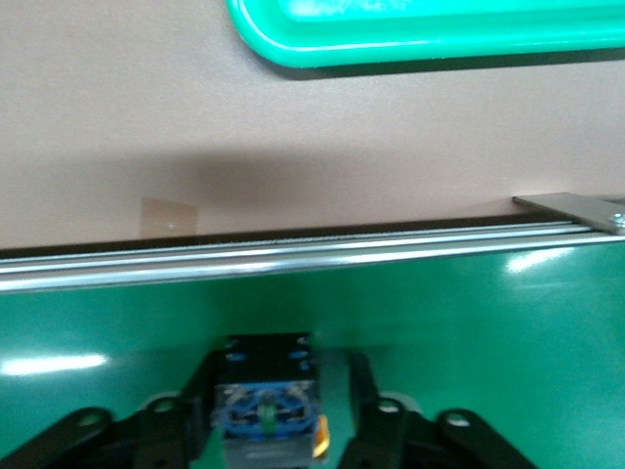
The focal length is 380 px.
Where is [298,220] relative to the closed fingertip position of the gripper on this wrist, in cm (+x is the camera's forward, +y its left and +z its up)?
(4.1, -0.2, 6.8)

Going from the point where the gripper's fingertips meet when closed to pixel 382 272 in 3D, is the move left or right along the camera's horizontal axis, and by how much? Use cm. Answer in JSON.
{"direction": "right", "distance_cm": 3.6}

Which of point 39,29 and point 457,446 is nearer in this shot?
point 457,446

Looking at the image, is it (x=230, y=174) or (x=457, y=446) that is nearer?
(x=457, y=446)

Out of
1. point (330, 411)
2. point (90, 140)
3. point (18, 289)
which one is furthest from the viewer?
point (90, 140)

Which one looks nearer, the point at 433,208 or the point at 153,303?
the point at 153,303

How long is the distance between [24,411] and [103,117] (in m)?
0.132

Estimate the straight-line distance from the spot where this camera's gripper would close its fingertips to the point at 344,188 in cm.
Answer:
9.7

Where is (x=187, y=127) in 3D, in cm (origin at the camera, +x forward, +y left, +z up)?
(18.5, 6.3, 5.3)

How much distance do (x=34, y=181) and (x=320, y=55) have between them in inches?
6.04

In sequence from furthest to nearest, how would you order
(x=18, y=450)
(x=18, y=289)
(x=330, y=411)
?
(x=330, y=411) → (x=18, y=289) → (x=18, y=450)

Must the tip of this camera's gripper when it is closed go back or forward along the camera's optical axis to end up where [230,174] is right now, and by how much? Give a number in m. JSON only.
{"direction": "forward", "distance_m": 0.030}

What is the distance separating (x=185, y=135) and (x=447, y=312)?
5.77 inches

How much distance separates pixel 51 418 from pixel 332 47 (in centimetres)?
19.2

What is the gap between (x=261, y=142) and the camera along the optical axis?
7.49 inches

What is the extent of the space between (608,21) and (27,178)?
11.37 inches

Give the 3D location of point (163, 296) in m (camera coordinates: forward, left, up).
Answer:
(0.141, 0.057, -0.023)

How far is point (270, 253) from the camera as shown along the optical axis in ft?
0.479

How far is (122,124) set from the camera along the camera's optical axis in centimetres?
18.2

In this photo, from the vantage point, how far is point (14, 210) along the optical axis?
0.191 m

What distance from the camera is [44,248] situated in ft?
0.649

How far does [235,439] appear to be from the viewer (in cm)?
12.3

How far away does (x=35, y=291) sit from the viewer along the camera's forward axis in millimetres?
131

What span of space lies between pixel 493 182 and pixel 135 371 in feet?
0.648

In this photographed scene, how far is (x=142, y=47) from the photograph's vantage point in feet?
0.568

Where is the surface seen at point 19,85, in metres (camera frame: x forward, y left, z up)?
(0.174, 0.137, 0.070)

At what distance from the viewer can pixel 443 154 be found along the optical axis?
0.200m
